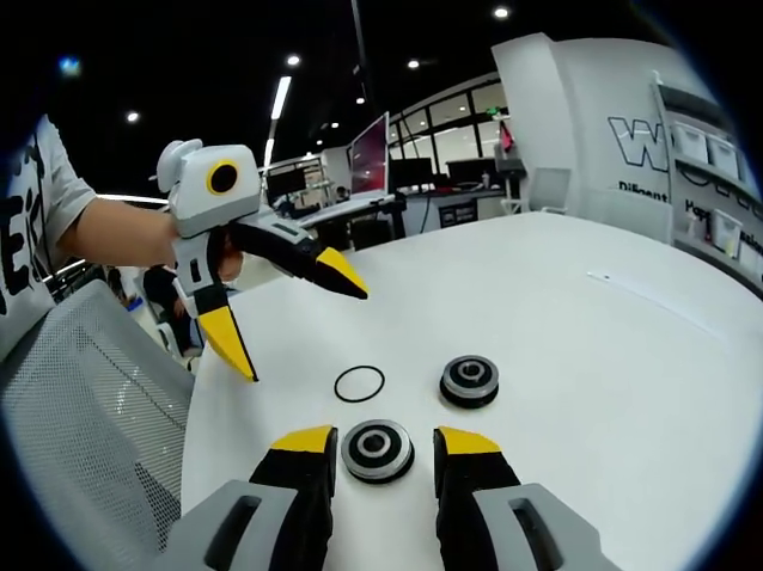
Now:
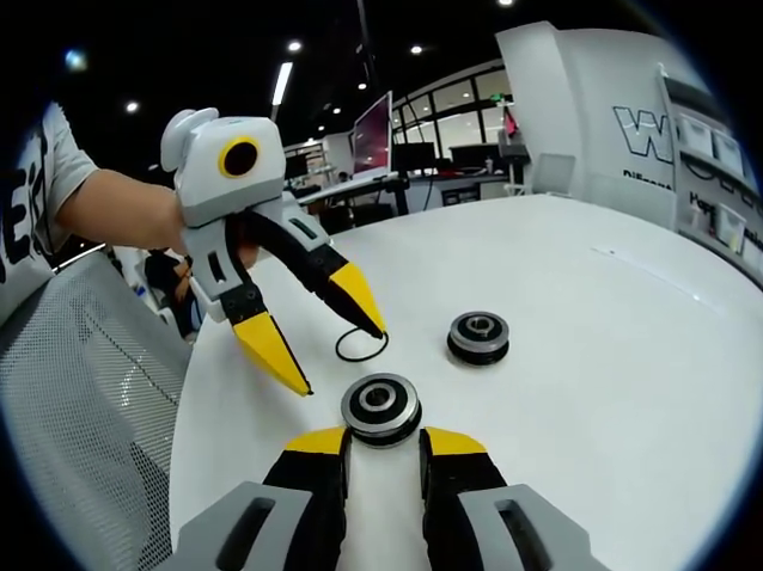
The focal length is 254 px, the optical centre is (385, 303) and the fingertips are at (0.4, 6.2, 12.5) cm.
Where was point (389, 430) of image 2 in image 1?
[385, 473]
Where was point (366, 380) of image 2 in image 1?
[363, 426]
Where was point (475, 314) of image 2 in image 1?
[467, 359]
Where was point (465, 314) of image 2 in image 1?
[458, 359]
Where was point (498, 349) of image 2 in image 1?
[488, 394]
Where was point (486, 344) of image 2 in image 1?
[477, 390]
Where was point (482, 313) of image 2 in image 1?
[474, 357]
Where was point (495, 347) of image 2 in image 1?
[486, 392]
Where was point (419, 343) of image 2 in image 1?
[413, 384]
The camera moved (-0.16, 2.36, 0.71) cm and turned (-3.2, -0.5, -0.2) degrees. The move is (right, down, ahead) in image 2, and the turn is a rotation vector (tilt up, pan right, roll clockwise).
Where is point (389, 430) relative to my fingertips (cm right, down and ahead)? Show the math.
Match in image 1: (385, 473)
Lens distortion: too large to triangulate
Depth by eye ≈ 11.2 cm
Right of the camera ≈ 0.2 cm
Down from the camera ≈ 6.1 cm
Offset = (right, down, depth) − fingertips = (0.2, 6.1, 11.2) − (0.4, 6.2, 12.5) = (-0.2, -0.1, -1.3) cm
Between the fingers? yes
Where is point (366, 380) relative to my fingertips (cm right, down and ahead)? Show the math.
Match in image 1: (363, 426)
Lens distortion: too large to triangulate
Depth by eye ≈ 14.2 cm
Right of the camera = (x − centre x) × depth / focal length = (366 − 385) × 14.2 / 254 = -1.1 cm
Down from the camera = (y − centre y) × depth / focal length = (380 − 303) × 14.2 / 254 = 4.3 cm
Offset = (right, down, depth) − fingertips = (-1.1, 4.3, 14.2) − (0.4, 6.2, 12.5) = (-1.5, -1.9, 1.7) cm
Between the fingers? no
